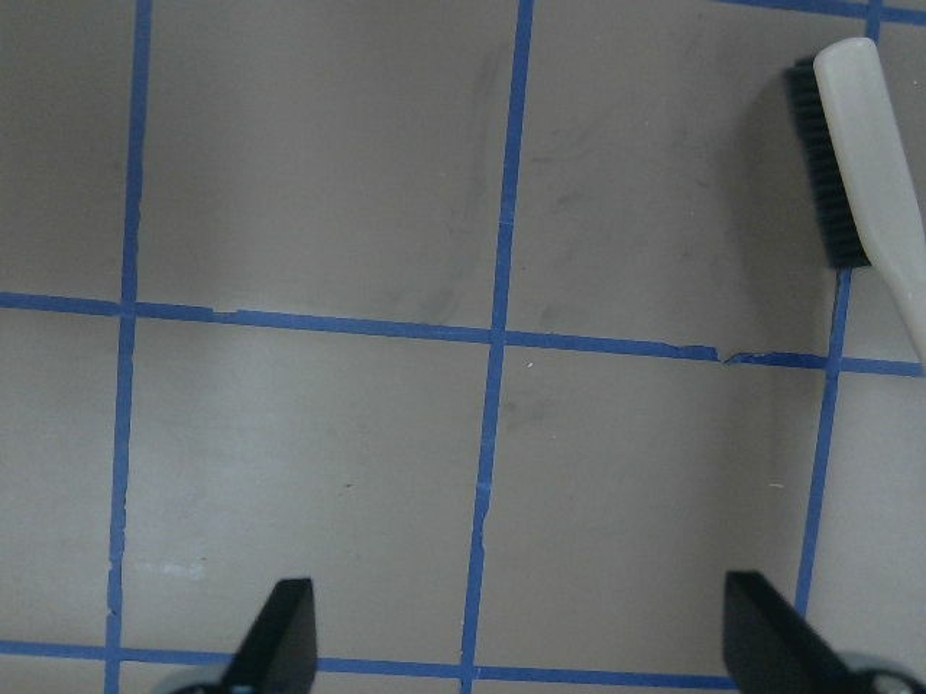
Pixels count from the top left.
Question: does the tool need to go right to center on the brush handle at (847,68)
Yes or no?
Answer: Yes

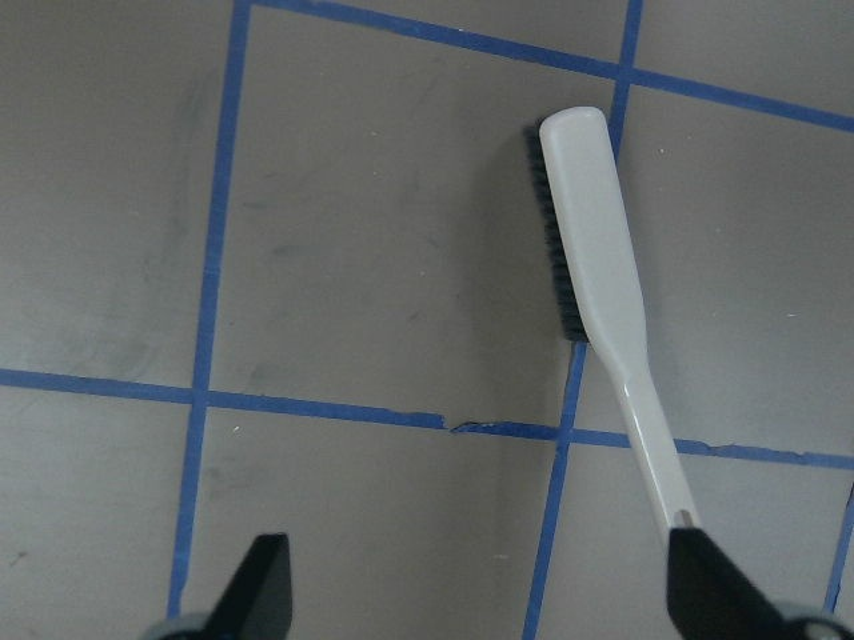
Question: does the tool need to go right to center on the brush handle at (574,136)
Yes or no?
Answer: Yes

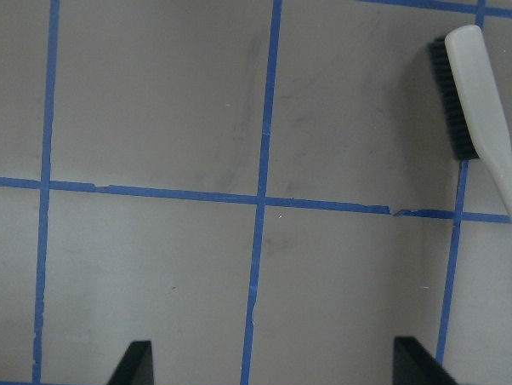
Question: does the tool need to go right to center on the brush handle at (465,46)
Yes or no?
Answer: Yes

